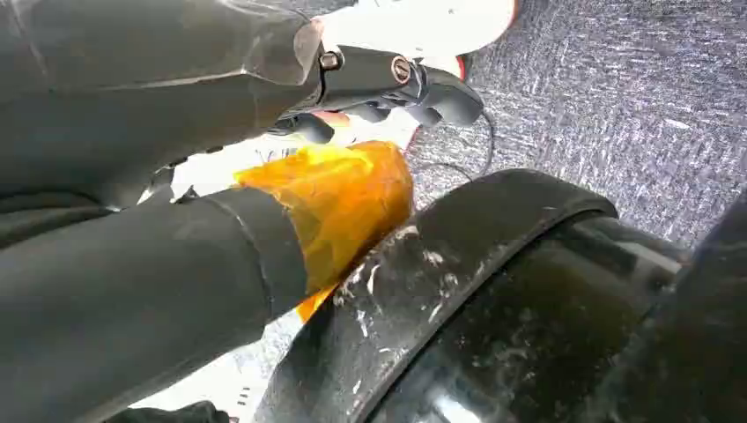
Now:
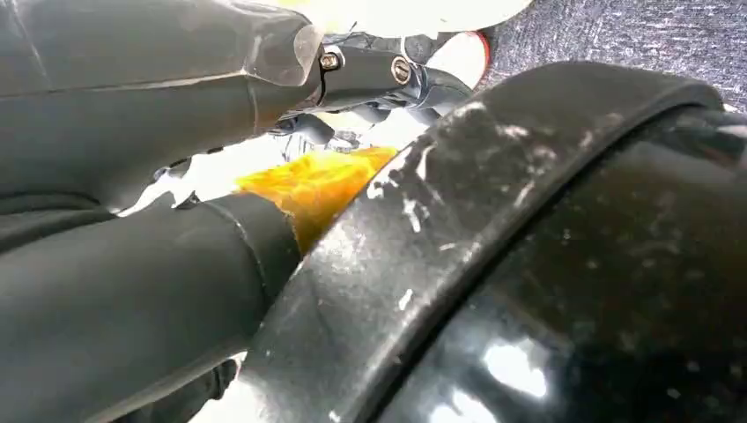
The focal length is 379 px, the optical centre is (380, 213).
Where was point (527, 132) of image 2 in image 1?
[442, 259]
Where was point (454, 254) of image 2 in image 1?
[388, 355]
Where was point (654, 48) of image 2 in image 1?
[615, 69]
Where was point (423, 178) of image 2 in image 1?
[371, 292]
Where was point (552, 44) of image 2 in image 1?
[523, 62]
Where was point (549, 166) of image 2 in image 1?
[453, 291]
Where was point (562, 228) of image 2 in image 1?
[460, 335]
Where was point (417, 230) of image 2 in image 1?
[365, 335]
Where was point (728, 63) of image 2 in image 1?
[679, 84]
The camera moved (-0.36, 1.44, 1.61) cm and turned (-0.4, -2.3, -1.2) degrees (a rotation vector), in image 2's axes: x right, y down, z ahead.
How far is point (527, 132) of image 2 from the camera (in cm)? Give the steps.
In image 1: (442, 259)
Lens distortion: small
Corrected for the turn = (442, 259) rotated by (0.4, 2.3, 1.2) degrees = (457, 258)
Disparity in y = 258 - 132 = 126 px
Pixels from centre = 258 - 213 = 45 px
Depth = (focal length * move down - pixels from centre * move ahead) / disparity = (379 * 1.44 - 45 * 1.61) / 126 = (545.76 - 72.45) / 126 = 473.31 / 126 = 3.8 cm
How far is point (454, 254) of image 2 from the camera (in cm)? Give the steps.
In image 1: (388, 355)
Lens distortion: small
Corrected for the turn = (388, 355) rotated by (0.4, 2.3, 1.2) degrees = (400, 352)
Disparity in y = 352 - 254 = 98 px
Pixels from centre = 352 - 213 = 139 px
Depth = (focal length * move down - pixels from centre * move ahead) / disparity = (379 * 1.44 - 139 * 1.61) / 98 = (545.76 - 223.79) / 98 = 321.97 / 98 = 3.3 cm
